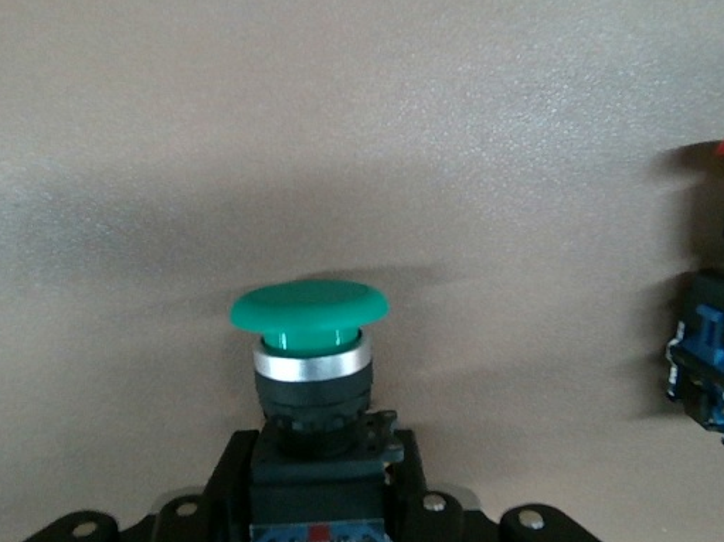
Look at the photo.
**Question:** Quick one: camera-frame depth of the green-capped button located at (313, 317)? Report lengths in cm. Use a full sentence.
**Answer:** The green-capped button located at (313, 317) lies at roughly 12.5 centimetres from the camera.

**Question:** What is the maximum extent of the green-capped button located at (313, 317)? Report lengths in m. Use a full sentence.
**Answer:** Physically, the green-capped button located at (313, 317) is about 0.035 metres in length.

